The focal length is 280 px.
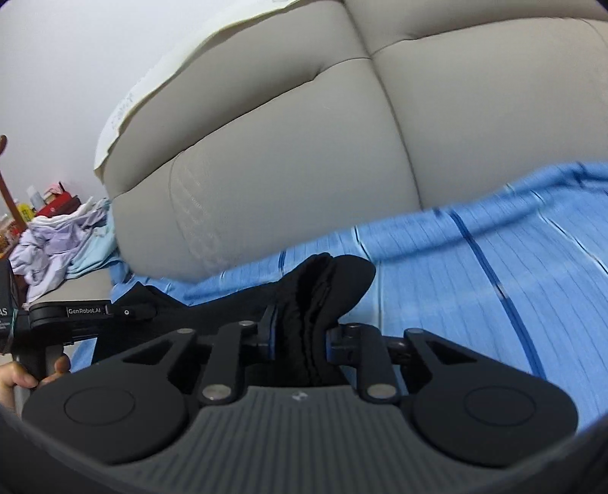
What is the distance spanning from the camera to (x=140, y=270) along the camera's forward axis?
0.583 m

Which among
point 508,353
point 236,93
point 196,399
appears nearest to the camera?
point 196,399

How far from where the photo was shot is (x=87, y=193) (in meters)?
1.021

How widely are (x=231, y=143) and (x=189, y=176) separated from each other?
0.099 m

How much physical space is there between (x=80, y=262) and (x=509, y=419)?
0.806m

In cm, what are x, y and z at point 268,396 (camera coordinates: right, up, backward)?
(-0.8, -3.3, -5.6)

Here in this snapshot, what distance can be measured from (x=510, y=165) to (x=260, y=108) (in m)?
0.351

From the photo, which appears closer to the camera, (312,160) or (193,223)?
(312,160)

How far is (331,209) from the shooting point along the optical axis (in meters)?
0.371

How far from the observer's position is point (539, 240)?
0.201m

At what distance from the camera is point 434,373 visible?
2.41 inches

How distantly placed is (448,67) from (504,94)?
7.7 centimetres

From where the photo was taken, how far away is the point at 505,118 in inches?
9.57

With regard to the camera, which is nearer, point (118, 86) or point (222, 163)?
point (222, 163)

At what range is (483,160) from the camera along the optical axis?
27.4 centimetres

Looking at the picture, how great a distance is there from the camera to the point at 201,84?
396 mm

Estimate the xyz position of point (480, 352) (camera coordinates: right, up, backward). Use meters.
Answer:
(0.116, -0.068, -0.150)

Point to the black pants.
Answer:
(323, 289)
